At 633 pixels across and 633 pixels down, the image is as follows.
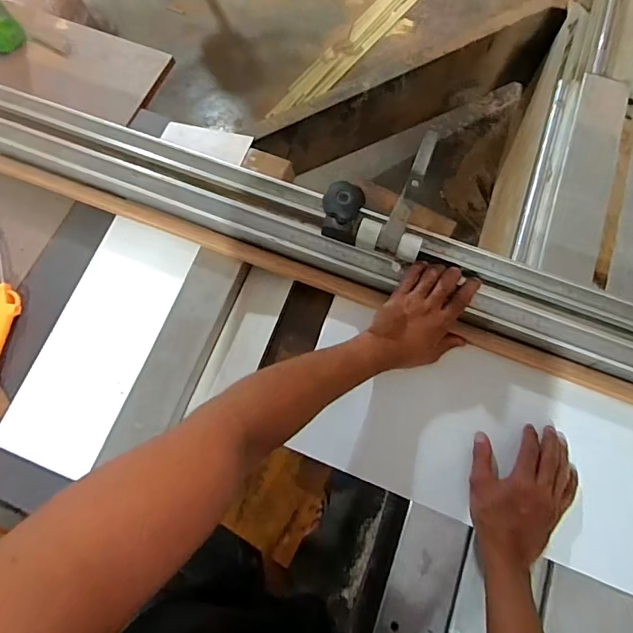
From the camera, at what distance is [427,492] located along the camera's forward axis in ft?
1.926

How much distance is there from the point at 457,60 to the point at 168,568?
4.579 ft

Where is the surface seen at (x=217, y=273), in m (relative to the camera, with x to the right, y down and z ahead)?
(-0.147, -0.069, 0.676)

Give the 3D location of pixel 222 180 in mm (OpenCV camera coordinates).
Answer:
(-132, -195, 621)

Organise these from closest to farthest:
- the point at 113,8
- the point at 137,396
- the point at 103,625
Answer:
the point at 103,625 < the point at 137,396 < the point at 113,8

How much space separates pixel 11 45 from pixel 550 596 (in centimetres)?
117.4

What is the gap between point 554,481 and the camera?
545 millimetres

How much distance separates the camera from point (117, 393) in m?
0.654

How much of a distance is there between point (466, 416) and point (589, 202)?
14.63 inches

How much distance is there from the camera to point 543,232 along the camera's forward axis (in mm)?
668

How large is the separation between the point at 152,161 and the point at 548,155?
2.027ft

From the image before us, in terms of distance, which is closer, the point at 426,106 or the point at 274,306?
the point at 274,306

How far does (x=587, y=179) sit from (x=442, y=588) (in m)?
0.591

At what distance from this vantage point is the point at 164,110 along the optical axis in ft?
5.995

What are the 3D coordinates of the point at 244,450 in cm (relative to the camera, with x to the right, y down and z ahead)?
(-5.6, 10.1, 37.3)

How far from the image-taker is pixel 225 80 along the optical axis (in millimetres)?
1763

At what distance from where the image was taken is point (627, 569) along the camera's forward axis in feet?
1.887

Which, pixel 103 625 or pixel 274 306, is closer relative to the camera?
pixel 103 625

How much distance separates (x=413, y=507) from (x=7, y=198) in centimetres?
75.8

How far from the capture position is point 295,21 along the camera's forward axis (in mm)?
1816

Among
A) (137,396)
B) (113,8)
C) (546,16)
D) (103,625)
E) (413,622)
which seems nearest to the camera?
(103,625)

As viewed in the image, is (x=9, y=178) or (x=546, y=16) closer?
(x=9, y=178)

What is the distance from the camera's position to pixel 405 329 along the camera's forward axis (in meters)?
0.562
